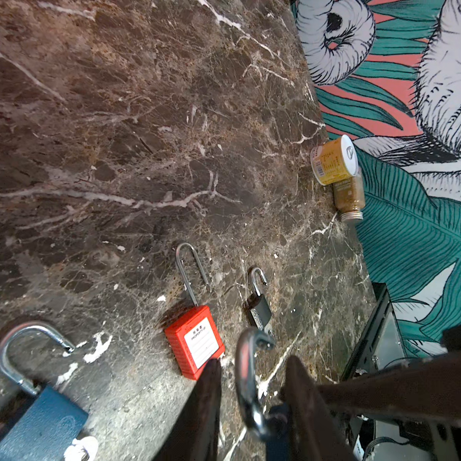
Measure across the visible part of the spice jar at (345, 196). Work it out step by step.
Physical span ≈ 5.7 cm
Opposite edges: (334, 198), (363, 194)
Span in the image = √((363 − 334)² + (198 − 194)²) = 29 px
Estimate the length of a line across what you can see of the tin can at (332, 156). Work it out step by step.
Physical span ≈ 7.1 cm
Opposite edges: (326, 143), (343, 179)
Span in the image = √((343 − 326)² + (179 − 143)²) = 40 px
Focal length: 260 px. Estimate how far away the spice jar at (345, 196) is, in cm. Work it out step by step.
Depth = focal length × physical span / span in the image = 260 × 5.7 / 29 = 51.1 cm
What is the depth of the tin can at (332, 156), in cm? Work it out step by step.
Depth = focal length × physical span / span in the image = 260 × 7.1 / 40 = 46.1 cm
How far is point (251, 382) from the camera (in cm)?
8.3
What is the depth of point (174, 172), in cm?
26.7
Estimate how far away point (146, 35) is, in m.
0.274
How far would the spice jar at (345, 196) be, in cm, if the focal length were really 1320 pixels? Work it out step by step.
Depth = focal length × physical span / span in the image = 1320 × 5.7 / 29 = 259.4 cm
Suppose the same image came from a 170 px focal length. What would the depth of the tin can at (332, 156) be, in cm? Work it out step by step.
Depth = focal length × physical span / span in the image = 170 × 7.1 / 40 = 30.2 cm
